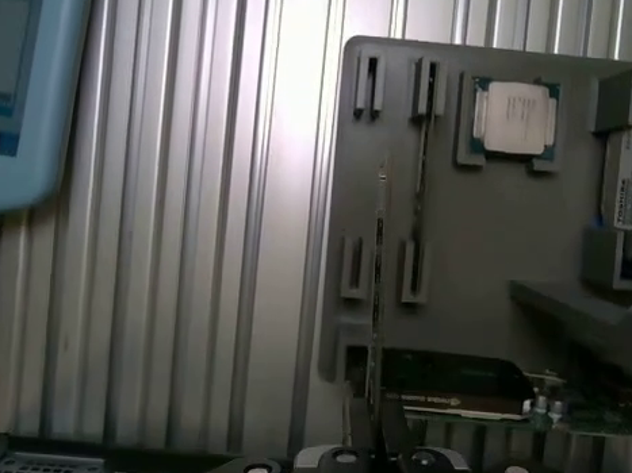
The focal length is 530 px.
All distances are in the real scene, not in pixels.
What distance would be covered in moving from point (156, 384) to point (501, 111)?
0.899ft

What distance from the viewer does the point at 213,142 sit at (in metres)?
0.336

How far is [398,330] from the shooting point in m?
0.337

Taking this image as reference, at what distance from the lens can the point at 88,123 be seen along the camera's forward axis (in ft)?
1.095

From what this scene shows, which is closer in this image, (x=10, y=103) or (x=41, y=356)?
(x=10, y=103)

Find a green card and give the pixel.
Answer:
(547,406)

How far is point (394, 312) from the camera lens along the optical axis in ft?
1.102

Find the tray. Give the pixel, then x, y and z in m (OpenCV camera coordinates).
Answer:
[494,250], at (0.113, 0.009, 0.334)

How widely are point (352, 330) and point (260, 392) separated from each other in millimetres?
75

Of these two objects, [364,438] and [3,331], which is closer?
[364,438]

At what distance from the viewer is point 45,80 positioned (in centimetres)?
29.7

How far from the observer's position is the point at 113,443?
34.2cm

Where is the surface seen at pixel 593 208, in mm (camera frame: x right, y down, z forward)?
(177, -18, 332)

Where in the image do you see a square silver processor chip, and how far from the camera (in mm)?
(513, 115), 314 mm

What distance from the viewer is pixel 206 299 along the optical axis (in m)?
0.342

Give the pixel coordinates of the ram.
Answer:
(378, 292)

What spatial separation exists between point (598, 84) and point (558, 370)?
184 mm

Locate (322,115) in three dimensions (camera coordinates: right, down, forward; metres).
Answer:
(0.005, -0.077, 0.335)

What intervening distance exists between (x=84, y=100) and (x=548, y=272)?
0.312 m

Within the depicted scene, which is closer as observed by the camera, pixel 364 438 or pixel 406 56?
pixel 364 438

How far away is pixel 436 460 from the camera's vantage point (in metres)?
0.110
